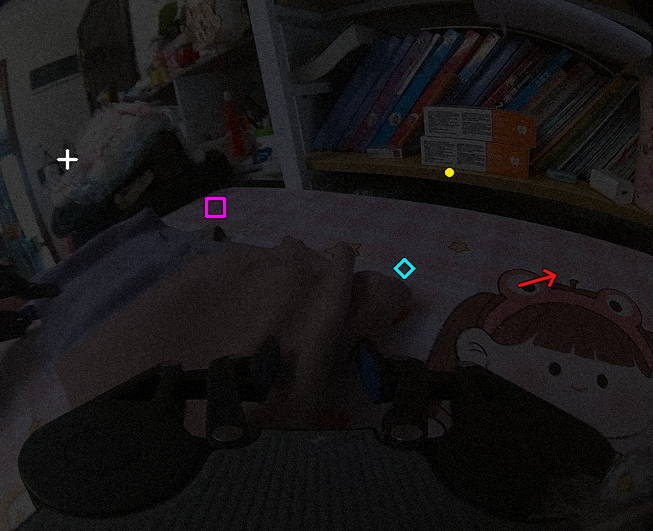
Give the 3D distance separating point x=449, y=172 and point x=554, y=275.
0.191 m
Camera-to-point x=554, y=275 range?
0.198 m
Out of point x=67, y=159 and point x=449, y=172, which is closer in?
Point x=449, y=172
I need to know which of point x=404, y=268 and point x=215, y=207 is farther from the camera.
Point x=215, y=207
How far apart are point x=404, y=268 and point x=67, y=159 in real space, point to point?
2.536 m
